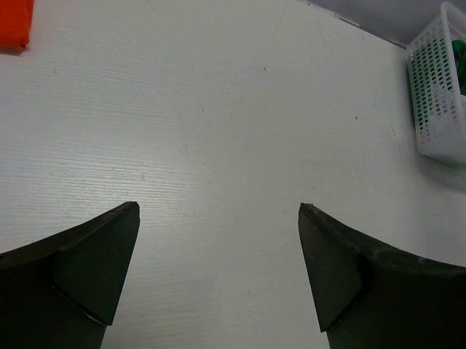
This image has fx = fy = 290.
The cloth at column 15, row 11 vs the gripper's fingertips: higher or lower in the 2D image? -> higher
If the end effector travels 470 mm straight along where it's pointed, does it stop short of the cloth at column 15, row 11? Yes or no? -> no
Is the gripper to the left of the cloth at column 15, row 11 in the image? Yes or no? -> no
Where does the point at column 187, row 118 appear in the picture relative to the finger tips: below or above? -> above
